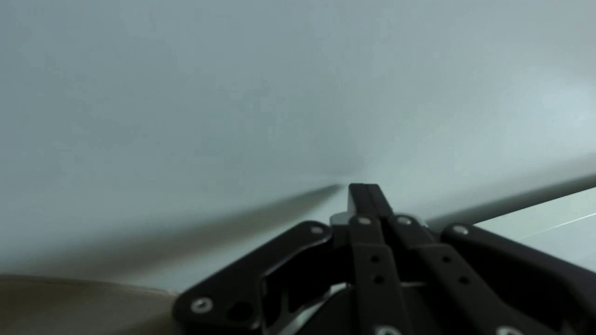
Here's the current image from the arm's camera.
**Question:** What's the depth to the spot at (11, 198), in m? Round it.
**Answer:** 0.11 meters

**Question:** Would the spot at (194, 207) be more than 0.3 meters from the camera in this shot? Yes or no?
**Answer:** no

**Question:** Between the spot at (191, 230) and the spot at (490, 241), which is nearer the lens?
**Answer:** the spot at (490, 241)

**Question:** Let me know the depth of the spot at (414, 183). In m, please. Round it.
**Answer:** 0.20 meters

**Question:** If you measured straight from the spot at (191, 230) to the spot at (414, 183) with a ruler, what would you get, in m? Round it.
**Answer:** 0.13 meters

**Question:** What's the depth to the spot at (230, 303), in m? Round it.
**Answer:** 0.09 meters

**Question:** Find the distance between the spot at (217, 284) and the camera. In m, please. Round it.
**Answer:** 0.09 meters

